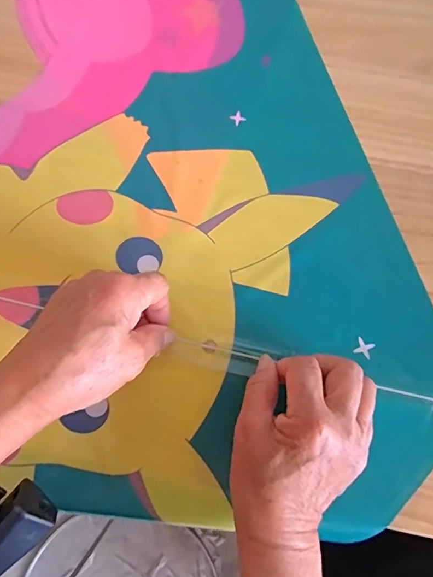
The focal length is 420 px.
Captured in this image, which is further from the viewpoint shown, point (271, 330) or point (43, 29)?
point (43, 29)

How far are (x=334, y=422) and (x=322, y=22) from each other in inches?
13.84

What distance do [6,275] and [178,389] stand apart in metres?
0.16

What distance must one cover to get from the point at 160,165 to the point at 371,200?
0.591 feet

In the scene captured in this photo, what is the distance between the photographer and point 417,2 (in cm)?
37.5

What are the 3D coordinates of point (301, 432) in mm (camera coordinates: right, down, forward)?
(49, 82, 246)

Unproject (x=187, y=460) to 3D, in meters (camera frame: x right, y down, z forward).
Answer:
(-0.020, 0.123, 0.314)

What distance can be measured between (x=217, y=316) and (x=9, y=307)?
0.16m

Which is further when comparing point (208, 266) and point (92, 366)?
point (208, 266)

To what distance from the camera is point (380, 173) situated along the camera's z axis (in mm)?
347

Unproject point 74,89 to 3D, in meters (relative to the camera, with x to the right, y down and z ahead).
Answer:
(-0.125, -0.176, 0.366)

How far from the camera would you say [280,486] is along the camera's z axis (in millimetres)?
249

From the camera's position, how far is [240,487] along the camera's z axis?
26.5cm

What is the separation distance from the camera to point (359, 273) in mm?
334

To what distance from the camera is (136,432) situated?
31.8 centimetres

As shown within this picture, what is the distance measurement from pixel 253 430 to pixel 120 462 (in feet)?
0.37

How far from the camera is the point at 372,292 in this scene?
0.33 metres

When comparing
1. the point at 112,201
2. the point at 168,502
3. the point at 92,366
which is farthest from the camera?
the point at 112,201

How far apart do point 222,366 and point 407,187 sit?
21.4 cm

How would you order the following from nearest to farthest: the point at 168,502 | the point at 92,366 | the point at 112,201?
the point at 92,366 < the point at 168,502 < the point at 112,201

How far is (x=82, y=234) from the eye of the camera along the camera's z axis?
0.34 metres

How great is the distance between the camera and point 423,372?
31.8 centimetres

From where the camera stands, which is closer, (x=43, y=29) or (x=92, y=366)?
(x=92, y=366)
